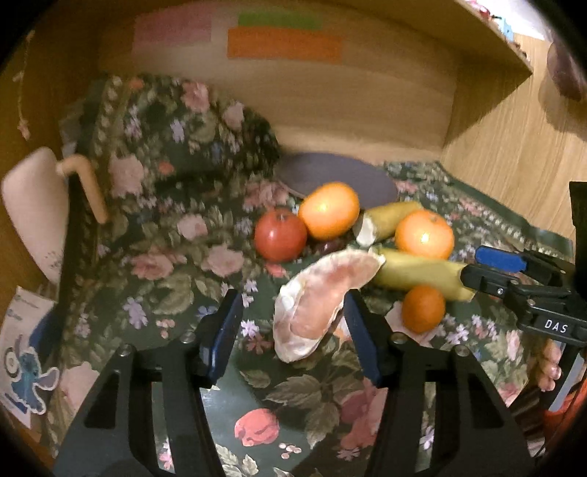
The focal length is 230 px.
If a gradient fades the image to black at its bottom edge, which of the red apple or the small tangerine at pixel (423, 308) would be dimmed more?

The small tangerine.

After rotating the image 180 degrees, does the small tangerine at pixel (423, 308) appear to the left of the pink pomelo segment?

Yes.

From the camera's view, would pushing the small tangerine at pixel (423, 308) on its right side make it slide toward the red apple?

Yes.

